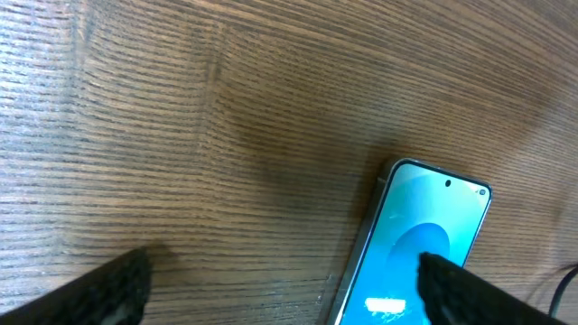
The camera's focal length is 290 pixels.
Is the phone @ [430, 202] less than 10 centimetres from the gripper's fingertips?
yes

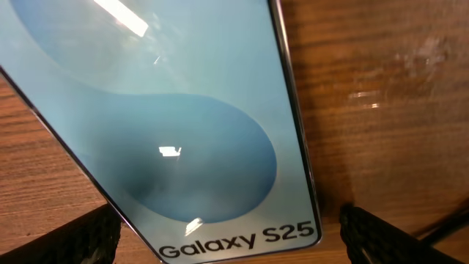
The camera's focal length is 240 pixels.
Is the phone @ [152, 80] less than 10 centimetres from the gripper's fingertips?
yes

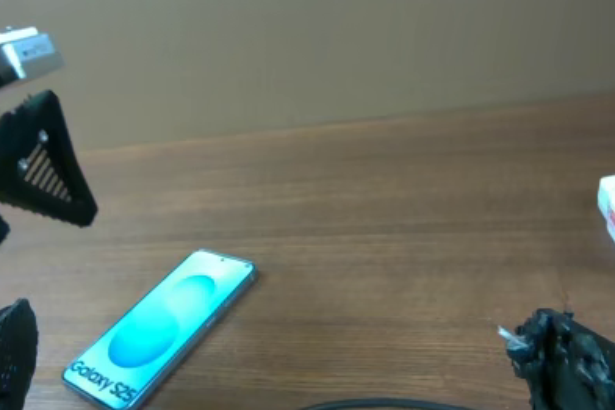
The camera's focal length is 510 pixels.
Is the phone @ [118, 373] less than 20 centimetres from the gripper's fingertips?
no

